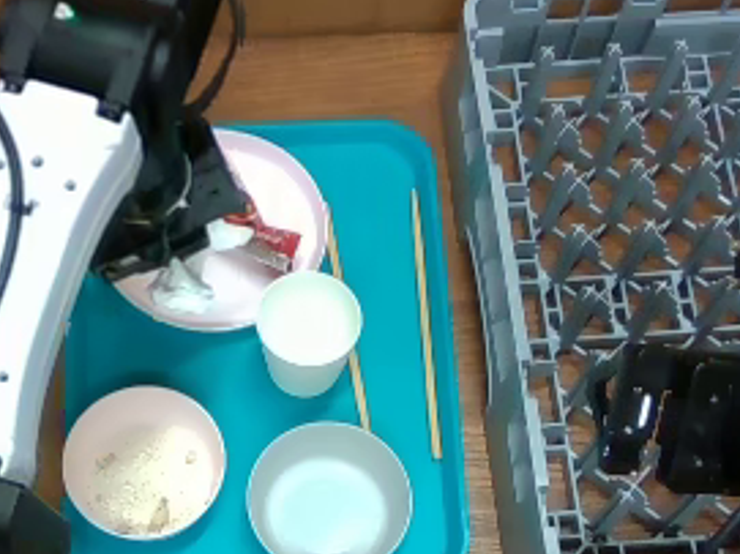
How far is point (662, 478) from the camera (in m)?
0.610
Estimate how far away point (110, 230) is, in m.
0.743
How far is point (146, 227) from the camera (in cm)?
73.0
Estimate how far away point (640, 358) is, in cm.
60.7
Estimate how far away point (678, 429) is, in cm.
59.9
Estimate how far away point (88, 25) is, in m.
0.567
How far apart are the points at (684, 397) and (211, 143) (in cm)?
32.0
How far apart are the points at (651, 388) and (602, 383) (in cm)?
5.3
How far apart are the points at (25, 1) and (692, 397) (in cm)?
36.3
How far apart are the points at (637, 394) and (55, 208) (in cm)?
29.4
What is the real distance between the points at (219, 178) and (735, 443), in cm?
33.2
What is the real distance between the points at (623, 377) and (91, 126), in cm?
28.2
